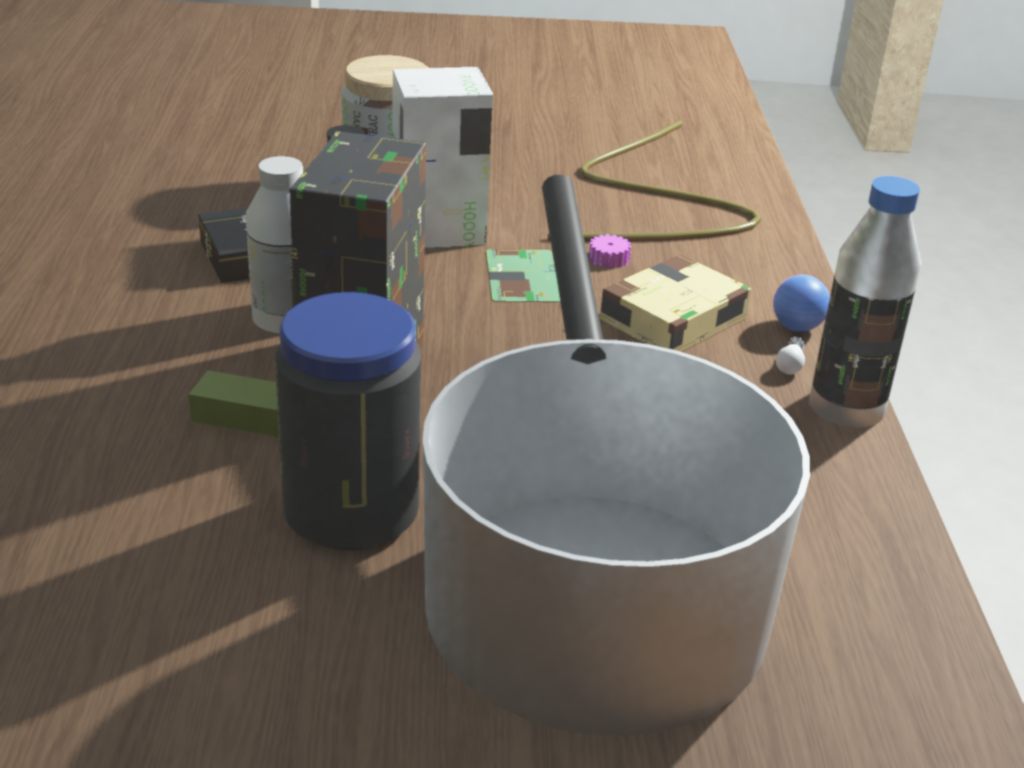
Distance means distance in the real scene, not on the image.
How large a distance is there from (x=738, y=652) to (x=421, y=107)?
21.27 inches

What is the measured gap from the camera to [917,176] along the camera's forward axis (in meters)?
3.42

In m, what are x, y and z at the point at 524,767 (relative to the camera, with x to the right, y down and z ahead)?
(0.006, 0.188, 0.663)

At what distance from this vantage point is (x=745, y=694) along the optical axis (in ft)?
2.33

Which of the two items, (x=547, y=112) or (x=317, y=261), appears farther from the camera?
(x=547, y=112)

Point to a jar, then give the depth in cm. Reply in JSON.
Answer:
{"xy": [349, 419], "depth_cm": 73.5}

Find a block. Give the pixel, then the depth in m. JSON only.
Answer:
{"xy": [235, 403], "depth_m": 0.878}

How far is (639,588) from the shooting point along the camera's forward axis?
626 millimetres

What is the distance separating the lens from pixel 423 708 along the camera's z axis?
27.23 inches

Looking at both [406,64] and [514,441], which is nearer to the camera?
[514,441]

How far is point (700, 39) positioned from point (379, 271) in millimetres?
876

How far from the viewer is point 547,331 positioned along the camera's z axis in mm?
1015

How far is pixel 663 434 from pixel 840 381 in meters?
0.17

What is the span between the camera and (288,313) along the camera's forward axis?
2.479 feet

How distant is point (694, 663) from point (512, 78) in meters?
0.93

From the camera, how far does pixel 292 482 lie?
0.78m

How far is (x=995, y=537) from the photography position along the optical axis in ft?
7.24

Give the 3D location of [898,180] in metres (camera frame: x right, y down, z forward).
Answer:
(0.248, -0.130, 0.865)

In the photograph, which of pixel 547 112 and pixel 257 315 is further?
pixel 547 112
